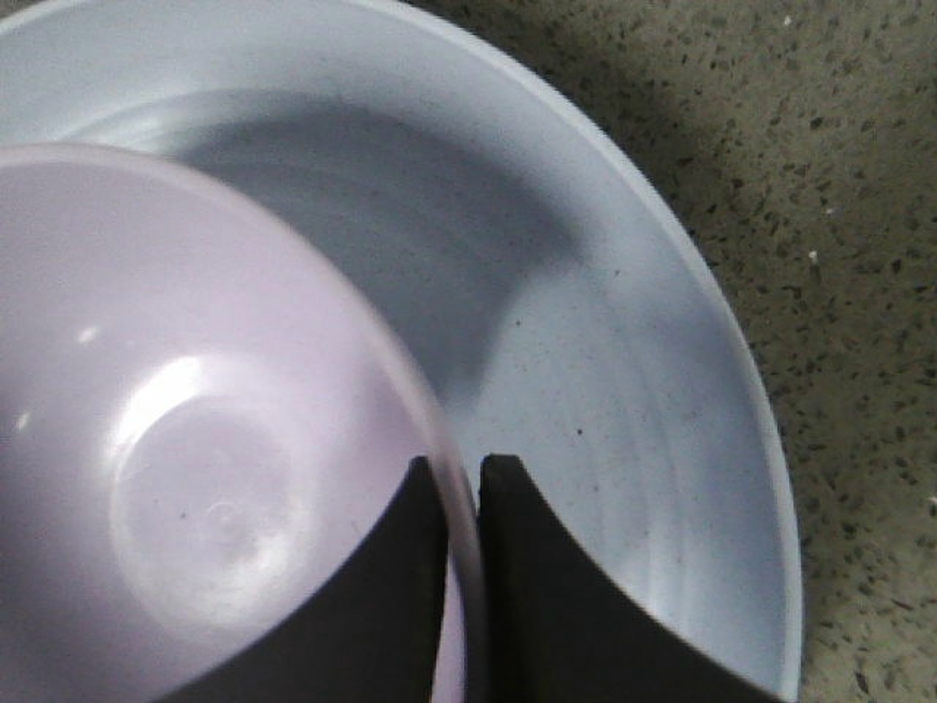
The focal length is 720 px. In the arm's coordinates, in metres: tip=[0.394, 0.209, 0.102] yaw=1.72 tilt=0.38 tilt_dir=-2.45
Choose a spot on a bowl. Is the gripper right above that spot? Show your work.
Bowl: at (196, 369)
Going straight down, the gripper lands at: (467, 505)
Error right in the picture ≈ -0.064 m
Error up in the picture ≈ 0.018 m
Picture right, in the arm's axes = (cos(yaw), sin(yaw)) = (cos(1.72), sin(1.72)) = (-0.149, 0.989)
Picture up, in the arm's axes = (-sin(yaw), cos(yaw)) = (-0.989, -0.149)
Move = error right × picture right + error up × picture up = -0.064 × (-0.149, 0.989) + 0.018 × (-0.989, -0.149) = (-0.008, -0.066) m
New position = tip + move = (0.394, 0.209) + (-0.008, -0.066) = (0.386, 0.143) m
Distance to move = √((-0.008)² + (-0.066)²) = 0.066 m
Lined up (within 0.02 m)? 0.066 ≥ 0.02, so no
